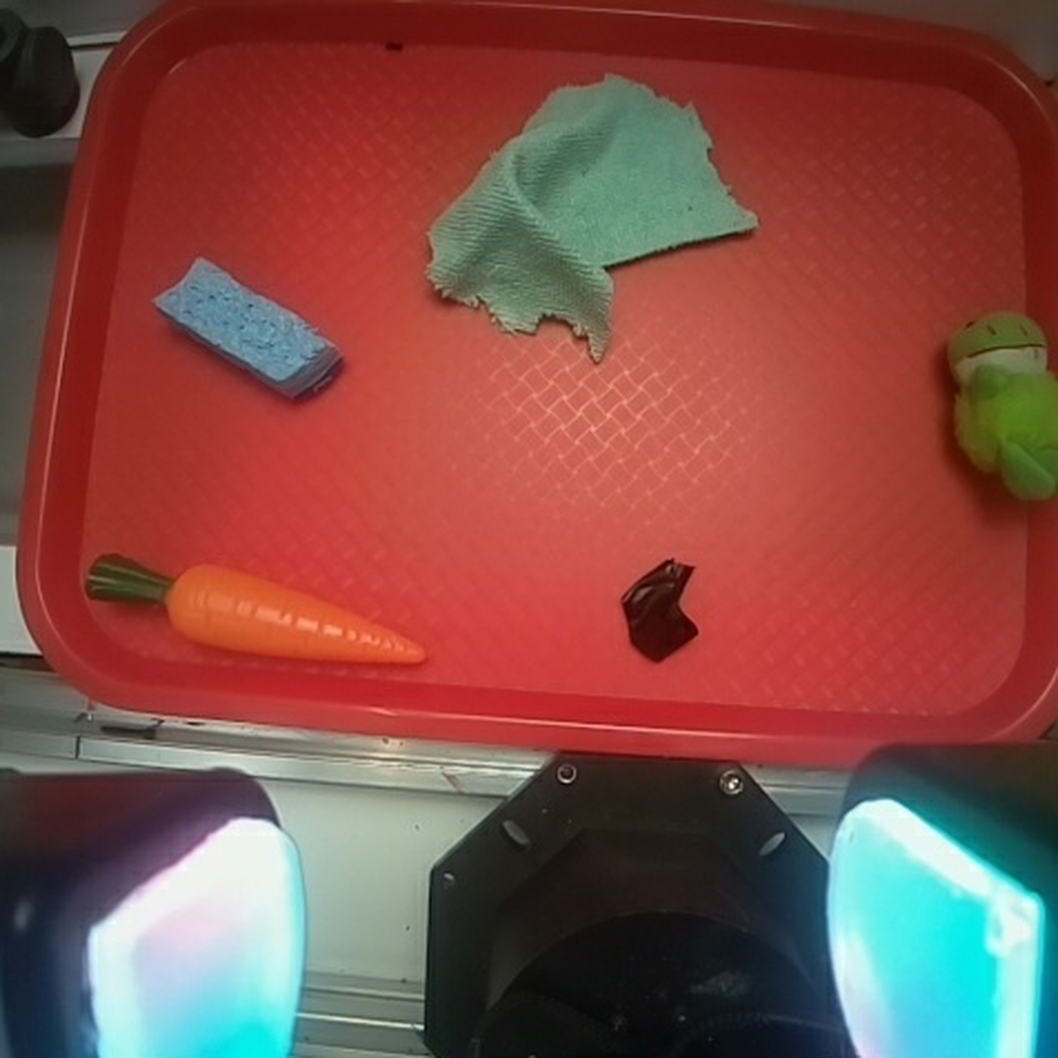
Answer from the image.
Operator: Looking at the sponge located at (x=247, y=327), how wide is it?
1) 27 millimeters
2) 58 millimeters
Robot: 1
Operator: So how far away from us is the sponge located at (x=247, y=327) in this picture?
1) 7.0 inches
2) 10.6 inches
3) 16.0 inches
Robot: 2
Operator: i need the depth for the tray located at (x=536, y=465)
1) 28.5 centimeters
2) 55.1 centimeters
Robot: 1
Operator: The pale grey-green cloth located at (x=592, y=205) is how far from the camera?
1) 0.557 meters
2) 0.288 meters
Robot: 2
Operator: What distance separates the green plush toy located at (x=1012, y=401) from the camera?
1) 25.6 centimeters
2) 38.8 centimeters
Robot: 1
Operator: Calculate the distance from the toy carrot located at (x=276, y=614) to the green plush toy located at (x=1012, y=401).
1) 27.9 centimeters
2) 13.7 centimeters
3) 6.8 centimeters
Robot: 1
